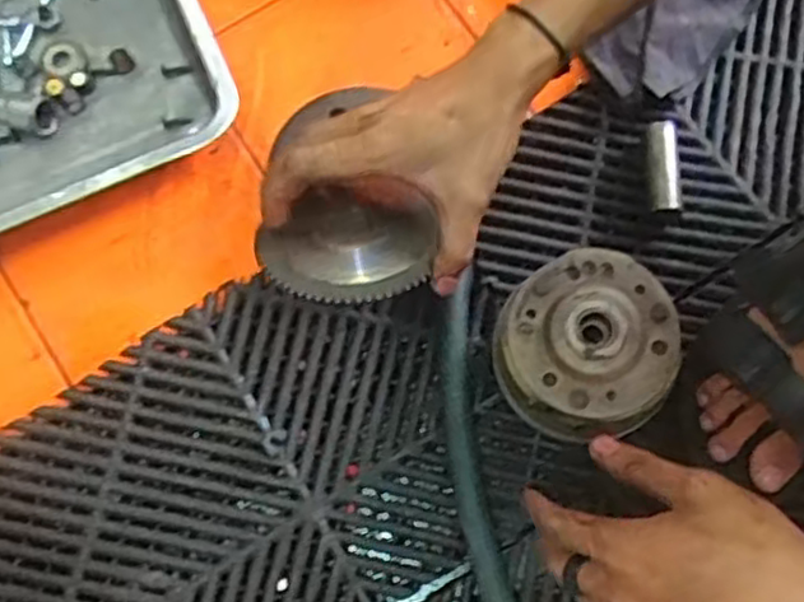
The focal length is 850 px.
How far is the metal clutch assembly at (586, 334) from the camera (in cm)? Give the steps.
Opposite edges: (584, 248), (584, 442)
True size ≈ 13.4 cm
Apparent size = 442 - 248 = 194 px
Depth = focal length × true size / apparent size = 850 × 13.4 / 194 = 58.7 cm
